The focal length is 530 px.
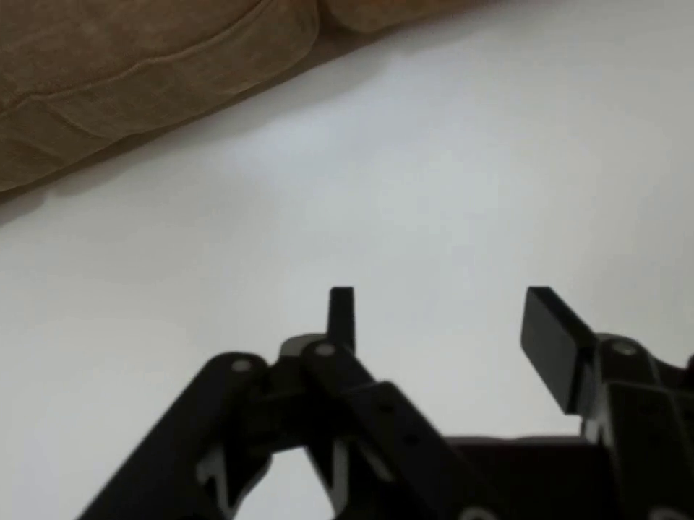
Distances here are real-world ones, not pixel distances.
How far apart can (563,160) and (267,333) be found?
362 millimetres

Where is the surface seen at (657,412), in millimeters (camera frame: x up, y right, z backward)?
(-27, 55, -94)

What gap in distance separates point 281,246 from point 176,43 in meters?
0.24

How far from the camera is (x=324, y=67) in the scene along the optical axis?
24.06 inches

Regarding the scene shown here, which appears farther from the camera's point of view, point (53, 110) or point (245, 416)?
point (53, 110)

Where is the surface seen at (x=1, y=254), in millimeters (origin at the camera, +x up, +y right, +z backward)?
(8, -536, -817)

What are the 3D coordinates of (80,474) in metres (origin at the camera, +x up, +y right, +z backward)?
(-0.289, -0.358, -0.707)

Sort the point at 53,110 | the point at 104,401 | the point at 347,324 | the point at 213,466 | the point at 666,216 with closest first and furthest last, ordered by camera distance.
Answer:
the point at 213,466 → the point at 347,324 → the point at 666,216 → the point at 53,110 → the point at 104,401

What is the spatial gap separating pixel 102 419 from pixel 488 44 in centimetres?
65.4

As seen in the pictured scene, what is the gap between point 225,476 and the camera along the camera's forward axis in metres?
0.10

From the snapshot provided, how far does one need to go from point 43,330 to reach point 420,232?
575 mm

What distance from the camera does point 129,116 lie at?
562mm

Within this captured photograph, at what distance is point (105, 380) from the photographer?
0.70 metres

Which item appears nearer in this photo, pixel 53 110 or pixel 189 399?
pixel 189 399

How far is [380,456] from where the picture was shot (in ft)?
0.28

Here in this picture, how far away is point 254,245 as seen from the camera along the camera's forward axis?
0.63 m

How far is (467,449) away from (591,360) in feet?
0.17

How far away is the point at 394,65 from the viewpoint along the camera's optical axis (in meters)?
0.58

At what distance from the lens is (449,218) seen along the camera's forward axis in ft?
1.76

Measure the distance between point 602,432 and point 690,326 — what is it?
0.42 metres

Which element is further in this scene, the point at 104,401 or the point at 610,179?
the point at 104,401

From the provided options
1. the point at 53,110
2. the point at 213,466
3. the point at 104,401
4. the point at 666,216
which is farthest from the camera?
the point at 104,401

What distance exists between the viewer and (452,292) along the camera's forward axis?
0.53 m
